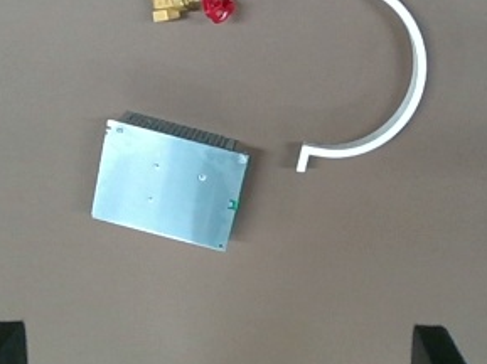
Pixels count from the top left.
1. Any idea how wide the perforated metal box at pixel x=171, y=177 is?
Around 13.0 cm
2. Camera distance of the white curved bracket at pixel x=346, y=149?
Around 58.6 cm
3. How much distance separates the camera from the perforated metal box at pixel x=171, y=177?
Around 59.0 cm
